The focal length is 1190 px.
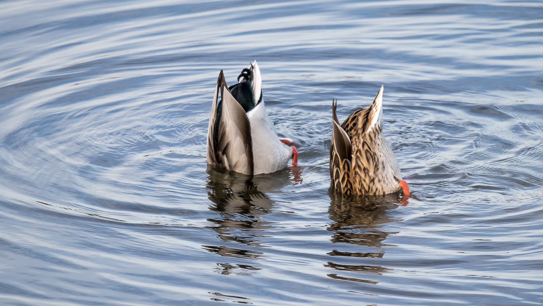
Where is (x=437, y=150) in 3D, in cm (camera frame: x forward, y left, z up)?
(1332, -186, 3)

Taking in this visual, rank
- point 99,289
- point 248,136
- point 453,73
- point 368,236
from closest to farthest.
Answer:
point 99,289
point 368,236
point 248,136
point 453,73

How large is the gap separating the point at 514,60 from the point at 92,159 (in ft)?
26.0

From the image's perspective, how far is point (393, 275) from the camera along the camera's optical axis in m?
8.52

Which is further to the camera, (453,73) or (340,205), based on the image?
(453,73)

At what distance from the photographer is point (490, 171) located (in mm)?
12039

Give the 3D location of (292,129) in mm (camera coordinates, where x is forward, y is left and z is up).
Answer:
(15047, -271, 297)

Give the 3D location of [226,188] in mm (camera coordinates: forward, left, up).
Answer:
(12320, 460, -369)

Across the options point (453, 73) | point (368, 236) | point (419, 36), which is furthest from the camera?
point (419, 36)

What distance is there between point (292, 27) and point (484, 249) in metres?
13.7

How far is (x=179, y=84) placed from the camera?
60.1 feet

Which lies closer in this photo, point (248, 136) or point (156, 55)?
point (248, 136)

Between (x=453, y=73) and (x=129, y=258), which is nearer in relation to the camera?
(x=129, y=258)

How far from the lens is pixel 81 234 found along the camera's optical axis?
9930 millimetres

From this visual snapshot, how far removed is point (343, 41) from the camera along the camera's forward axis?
20.8 metres

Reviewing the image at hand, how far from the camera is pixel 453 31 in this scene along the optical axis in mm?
21312

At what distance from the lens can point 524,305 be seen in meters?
7.63

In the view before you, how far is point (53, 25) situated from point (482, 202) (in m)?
14.0

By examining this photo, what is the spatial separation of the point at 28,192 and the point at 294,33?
11.0 metres

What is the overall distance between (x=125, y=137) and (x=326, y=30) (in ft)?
26.4

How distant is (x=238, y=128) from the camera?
12172mm

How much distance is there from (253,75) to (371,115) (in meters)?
2.07

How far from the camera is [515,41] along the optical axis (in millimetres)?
20125
